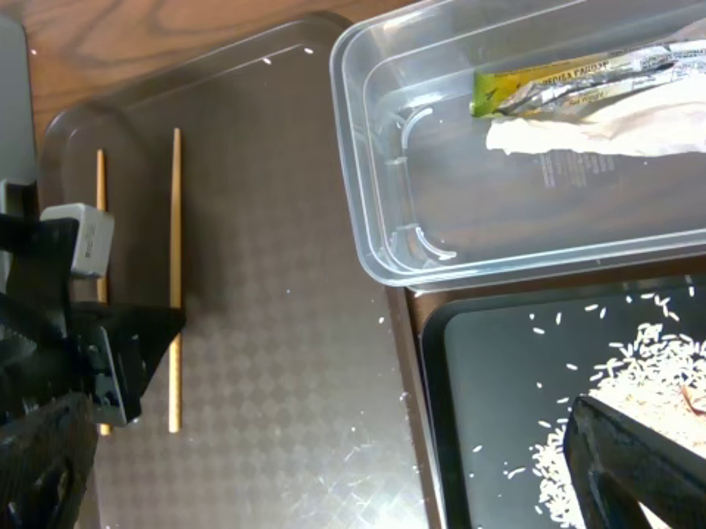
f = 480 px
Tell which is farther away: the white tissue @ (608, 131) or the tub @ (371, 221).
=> The white tissue
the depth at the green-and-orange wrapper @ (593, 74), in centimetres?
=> 25.9 centimetres
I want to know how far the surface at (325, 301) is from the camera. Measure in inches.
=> 13.3 inches
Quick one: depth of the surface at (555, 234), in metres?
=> 0.298 metres
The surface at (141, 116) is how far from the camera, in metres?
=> 0.389 metres
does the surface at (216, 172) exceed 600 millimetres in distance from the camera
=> Nope
